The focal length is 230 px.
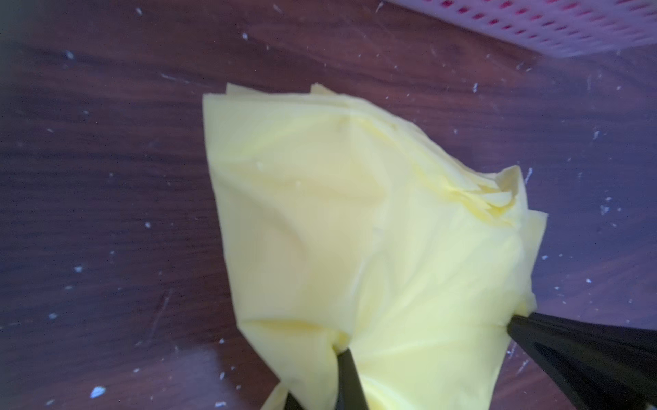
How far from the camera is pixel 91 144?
0.09 metres

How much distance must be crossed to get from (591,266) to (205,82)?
0.35 m

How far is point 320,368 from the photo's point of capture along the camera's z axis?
7.8cm

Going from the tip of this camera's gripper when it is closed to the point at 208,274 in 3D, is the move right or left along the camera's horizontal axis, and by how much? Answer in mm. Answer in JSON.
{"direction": "left", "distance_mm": 58}

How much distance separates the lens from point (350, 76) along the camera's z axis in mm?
120

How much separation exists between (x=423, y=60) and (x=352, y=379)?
0.15 meters

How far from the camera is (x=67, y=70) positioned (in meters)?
0.09

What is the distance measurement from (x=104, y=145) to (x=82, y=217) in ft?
0.09

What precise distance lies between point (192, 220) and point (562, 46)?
25.1 cm

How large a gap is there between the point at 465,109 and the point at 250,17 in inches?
5.21

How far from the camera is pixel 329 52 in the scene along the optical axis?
0.379ft

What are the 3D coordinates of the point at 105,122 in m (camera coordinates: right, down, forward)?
(-0.088, -0.036, 0.091)

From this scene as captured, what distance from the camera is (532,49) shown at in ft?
0.53

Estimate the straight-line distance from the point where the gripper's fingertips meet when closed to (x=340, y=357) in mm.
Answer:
13

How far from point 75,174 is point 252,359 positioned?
0.362 feet

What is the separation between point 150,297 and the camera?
10.4cm

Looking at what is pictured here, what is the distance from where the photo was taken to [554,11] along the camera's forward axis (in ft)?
0.39

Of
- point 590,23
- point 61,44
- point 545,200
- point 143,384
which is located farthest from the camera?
point 545,200

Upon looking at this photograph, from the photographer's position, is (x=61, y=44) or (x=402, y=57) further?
(x=402, y=57)

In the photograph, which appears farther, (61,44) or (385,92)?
(385,92)

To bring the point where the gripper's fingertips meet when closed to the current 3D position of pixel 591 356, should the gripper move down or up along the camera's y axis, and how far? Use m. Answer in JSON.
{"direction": "down", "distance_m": 0.021}

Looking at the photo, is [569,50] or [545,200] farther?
[545,200]

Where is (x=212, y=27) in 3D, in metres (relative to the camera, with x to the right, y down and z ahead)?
(-0.050, -0.077, 0.099)

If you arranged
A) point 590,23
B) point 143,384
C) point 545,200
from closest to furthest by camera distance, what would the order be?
point 143,384, point 590,23, point 545,200

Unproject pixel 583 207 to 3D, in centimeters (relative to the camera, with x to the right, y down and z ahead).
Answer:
(23.3, -1.1, 21.0)

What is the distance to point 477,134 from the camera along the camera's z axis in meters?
0.15

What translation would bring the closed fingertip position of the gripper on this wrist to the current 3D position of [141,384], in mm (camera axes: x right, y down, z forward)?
(-88, 22, 12)
